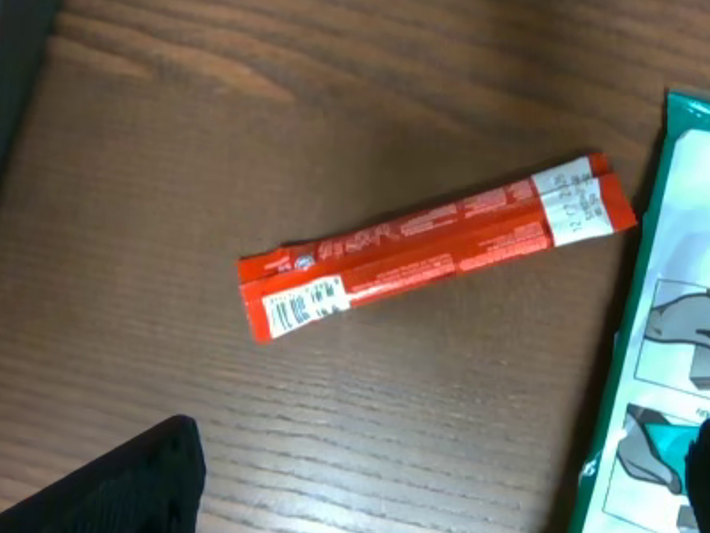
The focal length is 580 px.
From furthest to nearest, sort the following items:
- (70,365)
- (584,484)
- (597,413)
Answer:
1. (70,365)
2. (597,413)
3. (584,484)

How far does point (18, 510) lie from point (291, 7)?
0.736 ft

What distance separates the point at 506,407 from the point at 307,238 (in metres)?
0.10

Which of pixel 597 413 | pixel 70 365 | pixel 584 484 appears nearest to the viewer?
pixel 584 484

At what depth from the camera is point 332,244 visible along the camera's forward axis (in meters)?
0.24

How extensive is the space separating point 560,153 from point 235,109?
0.450ft

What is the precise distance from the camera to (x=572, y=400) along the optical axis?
223mm

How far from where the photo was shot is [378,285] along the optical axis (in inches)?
9.02

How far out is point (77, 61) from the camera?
0.26 m

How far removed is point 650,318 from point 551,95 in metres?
0.10

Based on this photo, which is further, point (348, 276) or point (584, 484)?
point (348, 276)

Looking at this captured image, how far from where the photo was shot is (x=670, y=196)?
8.14 inches

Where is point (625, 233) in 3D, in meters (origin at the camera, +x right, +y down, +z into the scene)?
(0.112, -0.013, 0.224)

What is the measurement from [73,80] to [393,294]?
0.16 m

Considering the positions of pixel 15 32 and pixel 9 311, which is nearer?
pixel 15 32

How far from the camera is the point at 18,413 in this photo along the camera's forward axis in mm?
251

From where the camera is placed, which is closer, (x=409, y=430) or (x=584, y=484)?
(x=584, y=484)

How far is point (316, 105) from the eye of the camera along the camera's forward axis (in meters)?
0.24

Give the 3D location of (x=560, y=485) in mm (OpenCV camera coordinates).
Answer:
(82, 87, 222)

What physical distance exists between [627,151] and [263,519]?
20.9 cm

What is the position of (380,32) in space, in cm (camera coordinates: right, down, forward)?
(1.1, -9.9, 24.3)

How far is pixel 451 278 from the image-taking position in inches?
9.16

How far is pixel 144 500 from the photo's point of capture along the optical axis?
88mm
